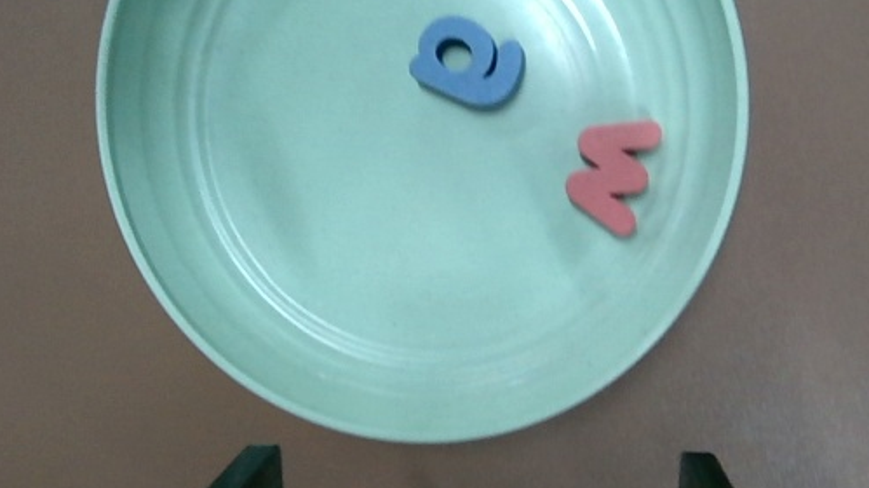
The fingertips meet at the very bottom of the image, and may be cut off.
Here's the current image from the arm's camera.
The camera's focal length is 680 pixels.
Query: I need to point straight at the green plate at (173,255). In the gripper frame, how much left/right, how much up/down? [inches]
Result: left 4.2 inches / up 1.9 inches
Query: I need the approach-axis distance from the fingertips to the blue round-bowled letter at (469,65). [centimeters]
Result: 5.8 centimeters
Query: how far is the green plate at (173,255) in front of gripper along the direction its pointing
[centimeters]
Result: 6.1 centimeters
